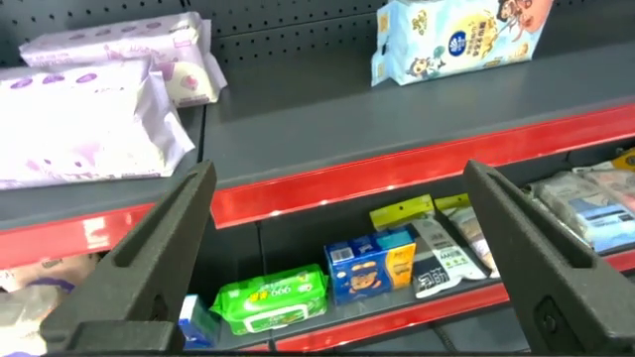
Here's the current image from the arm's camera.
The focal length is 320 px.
<question>Which way must the blue box near <369, 261> move to reach the green pack near <263, 302>, left or right?
A. left
B. right</question>
<answer>A</answer>
<question>Where is the shelved pack near <91, 128> relative to the green pack near <263, 302> in the image, left or right?
A. left
B. right</question>
<answer>A</answer>
<question>Suppose the fingers open to 0.09 meters. Is the blue box near <369, 261> too wide to slip between them?
A. Yes
B. No</question>
<answer>A</answer>
<question>With respect to the tissue pack near <444, 38>, is the green pack near <263, 302> on the right or the left as seen in the photo?
A. left
B. right</question>
<answer>A</answer>
<question>Which vertical direction in the frame gets the shelved pack near <91, 128> over to the green pack near <263, 302>?
A. down
B. up</question>
<answer>A</answer>
